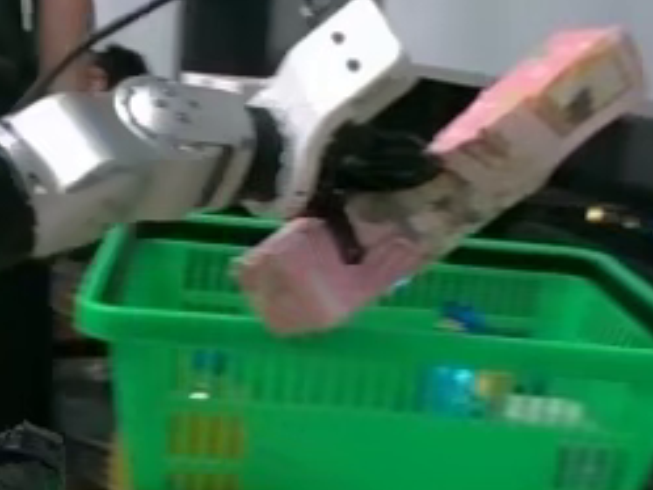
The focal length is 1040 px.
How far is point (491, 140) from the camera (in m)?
0.502
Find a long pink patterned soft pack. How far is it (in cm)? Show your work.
Location: (575, 87)
Opposite edges: (260, 313), (636, 50)
Span in the image = sqrt((636 - 260)^2 + (313 - 50)^2) = 459 px
Physical span: about 22.5 cm
Depth = focal length * physical span / span in the image = 1040 * 22.5 / 459 = 51.0 cm
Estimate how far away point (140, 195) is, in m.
0.441
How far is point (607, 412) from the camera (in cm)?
66.1
